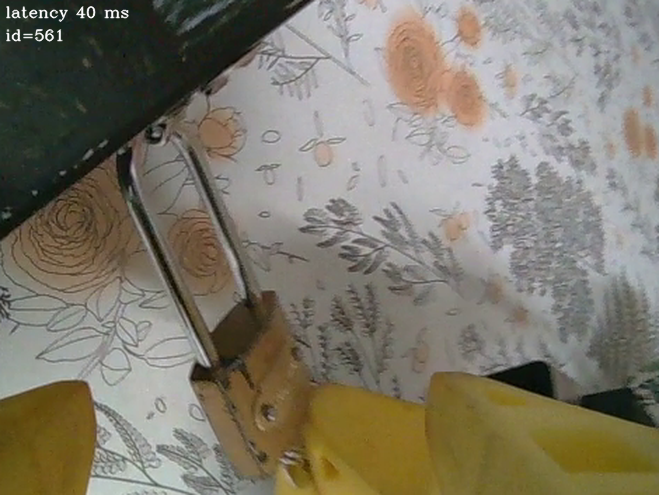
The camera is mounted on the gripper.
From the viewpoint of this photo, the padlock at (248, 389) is 4.4 inches away.
